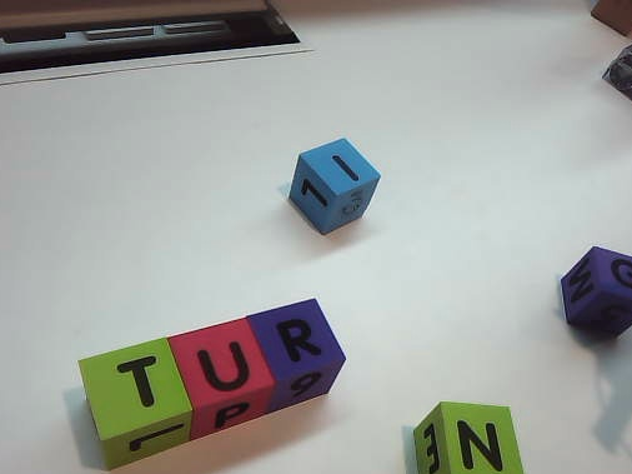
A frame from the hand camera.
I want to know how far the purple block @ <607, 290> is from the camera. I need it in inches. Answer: 18.5 in
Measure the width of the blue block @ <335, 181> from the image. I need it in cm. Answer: 6.9 cm
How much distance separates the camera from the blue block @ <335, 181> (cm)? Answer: 46.1 cm
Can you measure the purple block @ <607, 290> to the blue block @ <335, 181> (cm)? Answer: 24.1 cm
